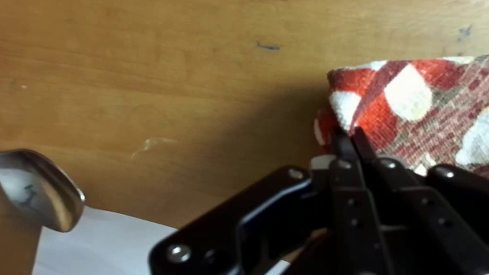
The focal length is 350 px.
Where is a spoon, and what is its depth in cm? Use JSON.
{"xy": [42, 191], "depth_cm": 20.8}
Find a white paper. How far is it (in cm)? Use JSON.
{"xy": [109, 242], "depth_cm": 23.6}
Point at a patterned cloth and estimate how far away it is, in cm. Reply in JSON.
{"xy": [485, 114], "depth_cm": 17.3}
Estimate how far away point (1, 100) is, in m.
0.22
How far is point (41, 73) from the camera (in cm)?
21.6
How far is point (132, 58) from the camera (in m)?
0.22
